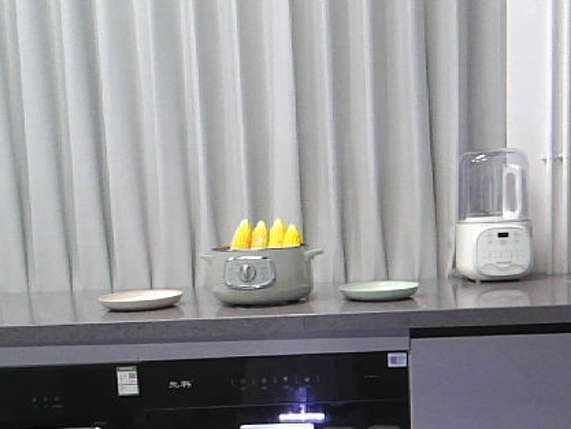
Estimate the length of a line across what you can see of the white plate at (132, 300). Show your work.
Real size ≈ 17.6 cm
Edge pixels: (102, 302), (180, 297)
Apparent size = √((180 − 102)² + (302 − 297)²) = 78 px
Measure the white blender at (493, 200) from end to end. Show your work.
Real size ≈ 34.4 cm
Edge pixels: (493, 150), (493, 278)
Apparent size = 278 − 150 = 128 px
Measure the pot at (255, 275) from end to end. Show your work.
Real size ≈ 23.7 cm
Edge pixels: (210, 276), (311, 274)
Apparent size = √((311 − 210)² + (276 − 274)²) = 101 px
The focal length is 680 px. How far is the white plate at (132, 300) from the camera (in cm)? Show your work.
Distance = focal length × real size ÷ apparent size = 680 × 17.6 ÷ 78 = 153.4 cm
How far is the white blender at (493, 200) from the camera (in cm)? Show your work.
Distance = focal length × real size ÷ apparent size = 680 × 34.4 ÷ 128 = 182.8 cm
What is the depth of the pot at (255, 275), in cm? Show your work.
Distance = focal length × real size ÷ apparent size = 680 × 23.7 ÷ 101 = 159.6 cm
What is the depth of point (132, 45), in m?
2.015
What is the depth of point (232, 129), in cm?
202.2
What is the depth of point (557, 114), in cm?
186.3
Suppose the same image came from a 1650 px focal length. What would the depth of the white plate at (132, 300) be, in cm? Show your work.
Distance = focal length × real size ÷ apparent size = 1650 × 17.6 ÷ 78 = 372.3 cm
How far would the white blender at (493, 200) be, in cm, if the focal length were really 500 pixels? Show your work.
Distance = focal length × real size ÷ apparent size = 500 × 34.4 ÷ 128 = 134.4 cm
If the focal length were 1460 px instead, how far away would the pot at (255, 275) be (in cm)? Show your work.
Distance = focal length × real size ÷ apparent size = 1460 × 23.7 ÷ 101 = 342.6 cm
